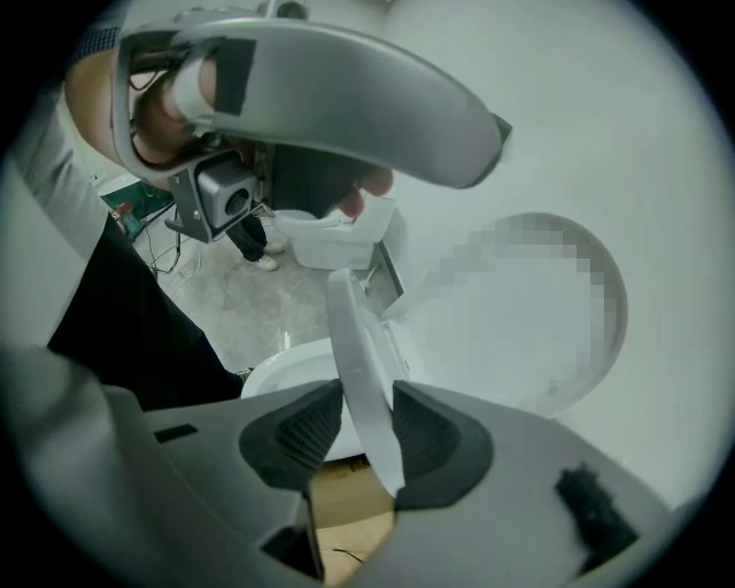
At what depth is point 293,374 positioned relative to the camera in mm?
534

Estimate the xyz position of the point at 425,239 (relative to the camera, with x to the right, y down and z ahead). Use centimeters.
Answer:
(30.8, -29.8, 89.8)

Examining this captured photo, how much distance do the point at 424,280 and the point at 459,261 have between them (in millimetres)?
97

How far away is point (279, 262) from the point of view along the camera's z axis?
3.900 ft

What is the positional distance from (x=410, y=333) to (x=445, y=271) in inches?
9.01

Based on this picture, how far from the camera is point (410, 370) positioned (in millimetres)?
471

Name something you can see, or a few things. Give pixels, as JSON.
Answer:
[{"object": "seat", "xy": [362, 369]}]

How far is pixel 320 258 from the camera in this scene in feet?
3.879

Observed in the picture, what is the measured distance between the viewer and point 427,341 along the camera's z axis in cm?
45.4

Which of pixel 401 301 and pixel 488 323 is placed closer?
pixel 488 323

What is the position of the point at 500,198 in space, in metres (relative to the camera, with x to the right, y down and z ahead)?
(0.444, -0.325, 0.460)

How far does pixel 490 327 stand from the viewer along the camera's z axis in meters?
0.301

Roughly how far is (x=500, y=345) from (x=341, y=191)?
0.368 metres

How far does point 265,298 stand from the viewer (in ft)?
3.297

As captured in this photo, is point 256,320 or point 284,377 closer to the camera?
point 284,377

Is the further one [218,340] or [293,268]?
[293,268]

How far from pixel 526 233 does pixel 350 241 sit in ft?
3.072

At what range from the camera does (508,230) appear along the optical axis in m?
0.245
